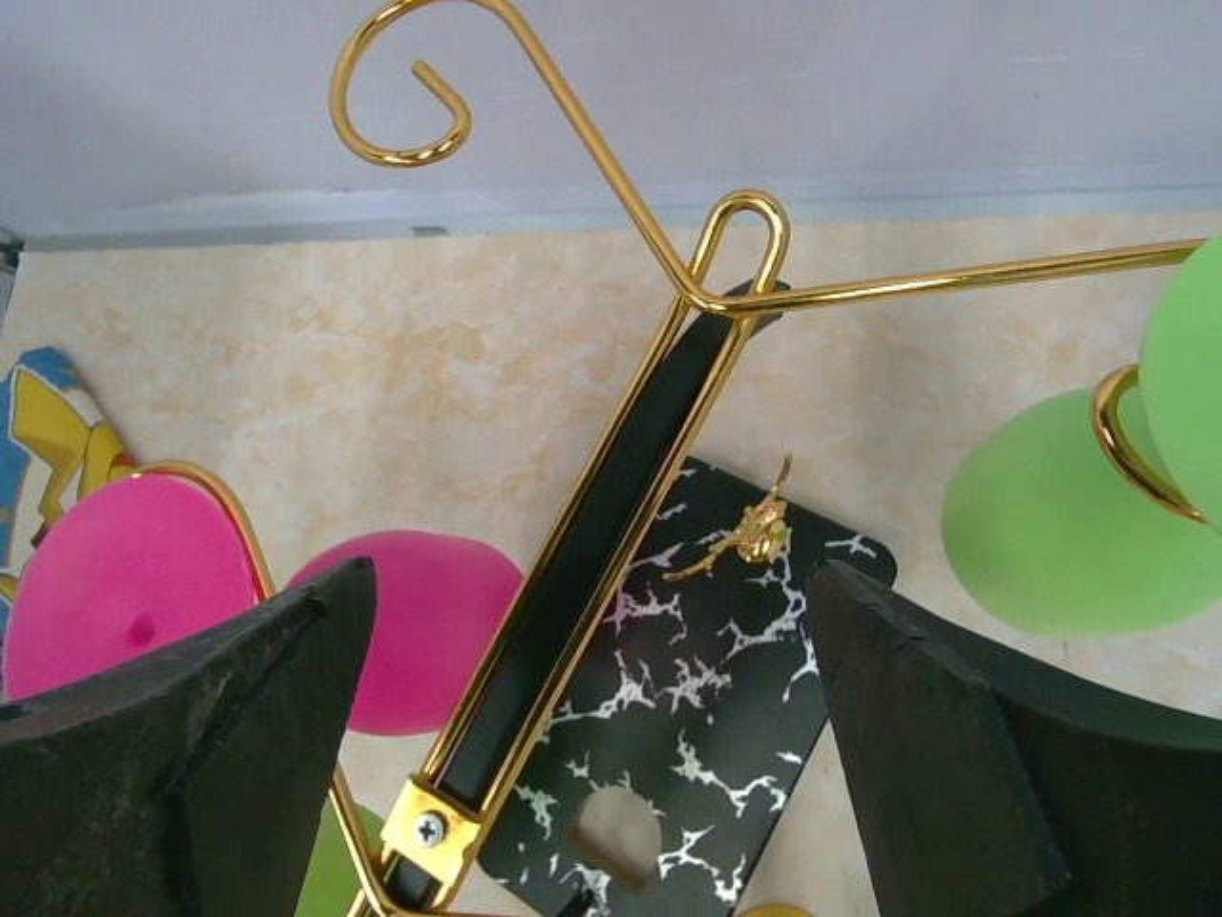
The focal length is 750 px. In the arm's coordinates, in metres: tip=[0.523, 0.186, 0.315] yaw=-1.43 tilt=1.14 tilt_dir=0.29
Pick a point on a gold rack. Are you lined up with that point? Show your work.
Gold rack: at (447, 860)
Where the gripper would land if lowered straight down: (612, 573)
Error right in the picture ~ -0.036 m
Error up in the picture ~ -0.060 m
Picture right, in the arm's axes = (cos(yaw), sin(yaw)) = (cos(-1.43), sin(-1.43)) = (0.140, -0.990)
Picture up, in the arm's axes = (-sin(yaw), cos(yaw)) = (0.990, 0.140)
Move = error right * picture right + error up * picture up = -0.036 * (0.140, -0.990) + (-0.060) * (0.990, 0.140) = (-0.064, 0.027) m
Goal = tip + move = (0.523, 0.186) + (-0.064, 0.027) = (0.459, 0.213) m
Distance to move = sqrt((-0.064)**2 + 0.027**2) = 0.069 m
Lined up (within 0.02 m)? 0.069 >= 0.02, so no
